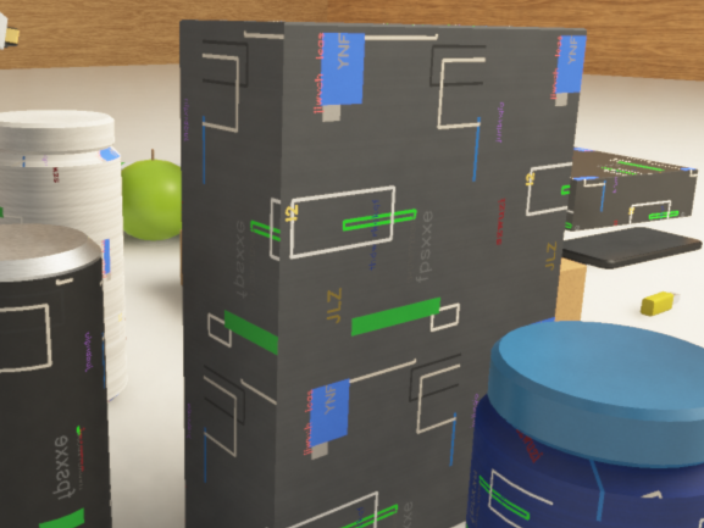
> Would the phone at (627, 246) be more than 70 in from the camera in this shot? Reply YES or NO.
NO
> What is the distance between the camera and the box at (359, 264)? [inches] Roughly is fine.
11
> What's the camera's distance to the spot at pixel (319, 203)? [inches] Roughly is fine.
10
> does the plug at (659, 303) exceed 10 in in distance from the camera
Reply YES or NO.
YES
